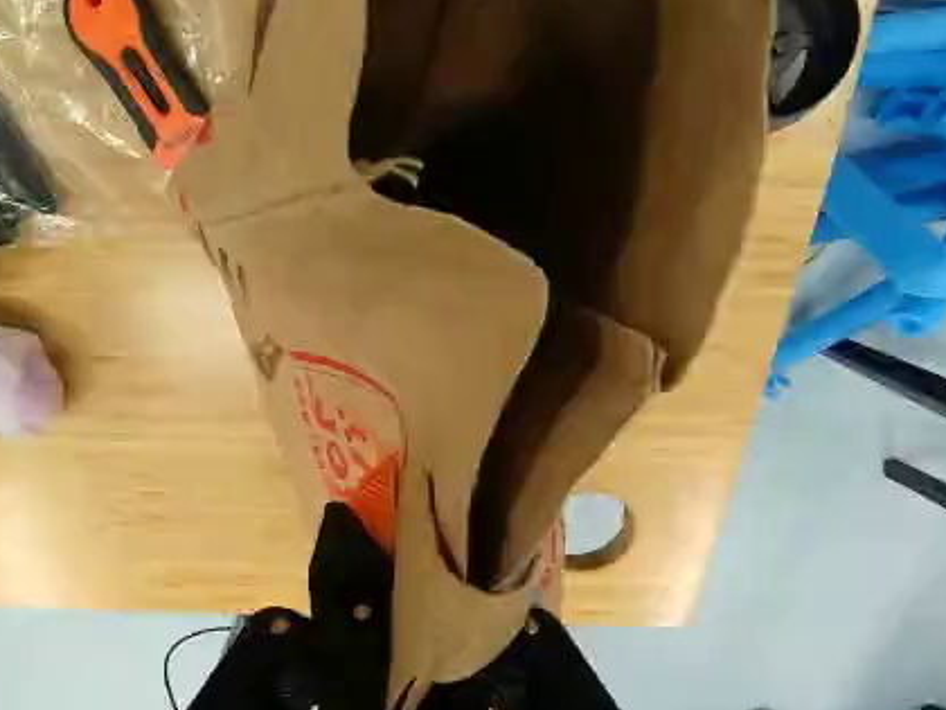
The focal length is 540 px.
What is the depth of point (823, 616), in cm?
141.7
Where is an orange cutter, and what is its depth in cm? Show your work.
Pixel: (113, 23)
Edge pixels: (109, 82), (168, 41)
Apparent size = √((168 - 109)² + (82 - 41)²) = 72 px
Real size ≈ 4.3 cm
Distance from the camera = focal length · real size / apparent size = 540 · 4.3 / 72 = 32.2 cm
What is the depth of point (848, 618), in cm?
142.2
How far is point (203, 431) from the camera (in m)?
0.420
